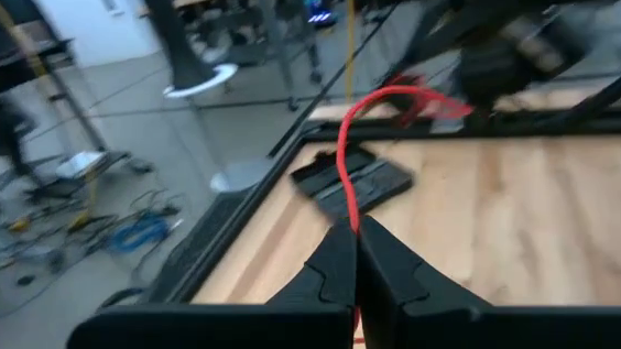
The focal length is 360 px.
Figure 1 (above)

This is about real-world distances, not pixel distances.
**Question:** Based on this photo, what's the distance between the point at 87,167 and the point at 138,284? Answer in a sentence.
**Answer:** The point at 138,284 lies at a distance from the point at 87,167 of about 1.26 m.

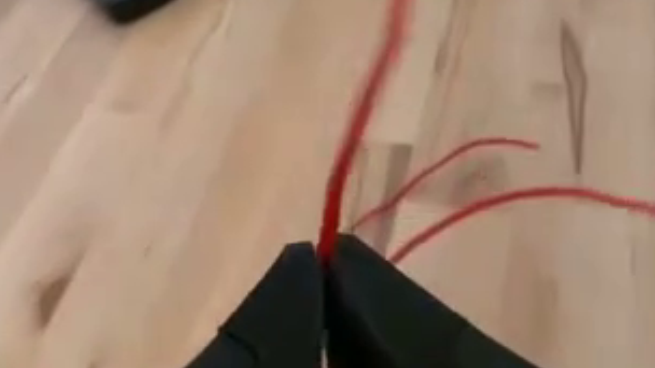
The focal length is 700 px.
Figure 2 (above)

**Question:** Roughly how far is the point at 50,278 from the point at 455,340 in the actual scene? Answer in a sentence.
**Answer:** The distance of the point at 50,278 from the point at 455,340 is about 0.27 m.

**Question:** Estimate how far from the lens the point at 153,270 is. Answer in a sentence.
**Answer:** The point at 153,270 has a depth from the camera of 0.30 m.

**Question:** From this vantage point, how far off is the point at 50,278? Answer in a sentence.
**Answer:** In camera coordinates, the point at 50,278 has a depth of 0.30 m.

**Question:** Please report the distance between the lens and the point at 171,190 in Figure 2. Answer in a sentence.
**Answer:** Looking through the camera, the point at 171,190 in Figure 2 is about 0.33 m away.

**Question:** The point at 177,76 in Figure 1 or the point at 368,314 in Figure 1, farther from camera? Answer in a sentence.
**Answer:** Seen from the camera, of the point at 177,76 in Figure 1 and the point at 368,314 in Figure 1 the further one is the point at 177,76 in Figure 1.

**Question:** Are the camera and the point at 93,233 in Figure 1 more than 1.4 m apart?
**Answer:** Yes

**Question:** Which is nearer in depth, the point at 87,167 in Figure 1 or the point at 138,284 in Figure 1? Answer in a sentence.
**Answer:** Comparing the point at 87,167 in Figure 1 with the point at 138,284 in Figure 1, the nearer to the camera is the point at 138,284 in Figure 1.

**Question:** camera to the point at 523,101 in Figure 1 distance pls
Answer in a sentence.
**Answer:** The range from the camera to the point at 523,101 in Figure 1 is 0.70 m.

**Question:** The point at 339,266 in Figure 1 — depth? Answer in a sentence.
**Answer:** The point at 339,266 in Figure 1 sits 0.07 m from the camera.

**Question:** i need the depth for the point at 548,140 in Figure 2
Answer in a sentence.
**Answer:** The point at 548,140 in Figure 2 appears at a camera distance of 0.32 m.

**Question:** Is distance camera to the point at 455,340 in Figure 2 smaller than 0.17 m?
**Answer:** Yes

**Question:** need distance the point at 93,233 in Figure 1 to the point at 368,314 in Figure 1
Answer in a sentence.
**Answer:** A string stretched from the point at 93,233 in Figure 1 to the point at 368,314 in Figure 1 would measure 2.49 m.

